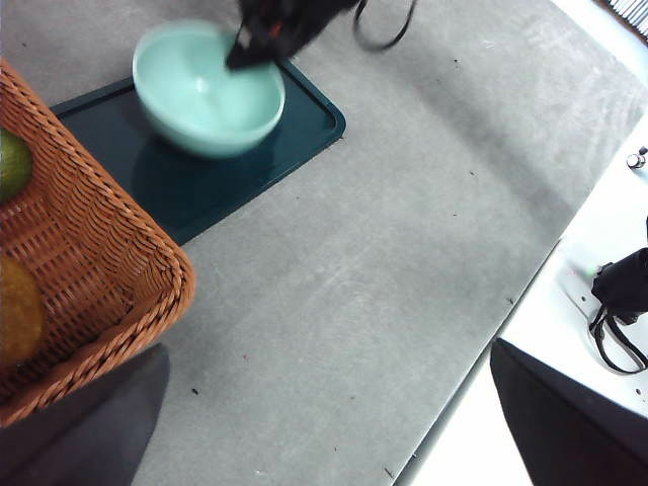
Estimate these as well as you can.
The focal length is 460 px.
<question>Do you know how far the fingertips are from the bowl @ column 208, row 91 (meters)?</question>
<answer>0.371 m.</answer>
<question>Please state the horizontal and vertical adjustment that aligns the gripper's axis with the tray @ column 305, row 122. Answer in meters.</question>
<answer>Left: 0.029 m, then up: 0.021 m.</answer>
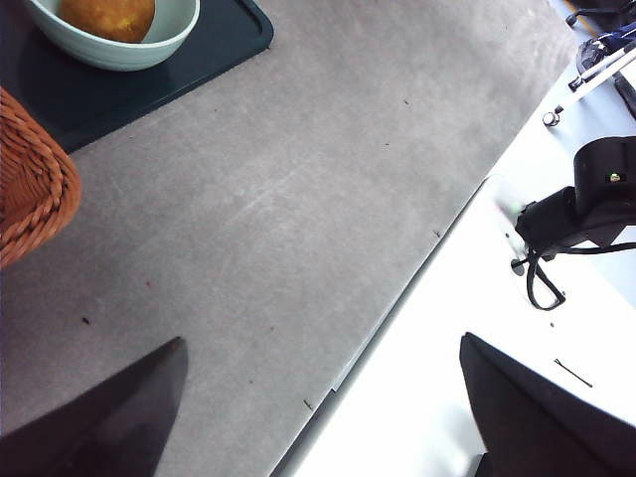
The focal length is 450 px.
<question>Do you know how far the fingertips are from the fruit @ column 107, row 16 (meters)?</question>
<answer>0.302 m.</answer>
